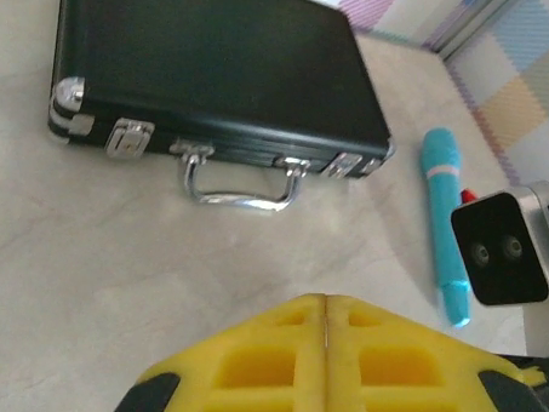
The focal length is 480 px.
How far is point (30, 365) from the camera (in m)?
0.267
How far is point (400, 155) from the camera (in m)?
0.577
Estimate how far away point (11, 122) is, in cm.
34.0
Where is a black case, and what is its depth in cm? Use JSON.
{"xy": [182, 55], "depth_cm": 37.8}
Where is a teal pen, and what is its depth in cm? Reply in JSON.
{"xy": [441, 159], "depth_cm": 55.5}
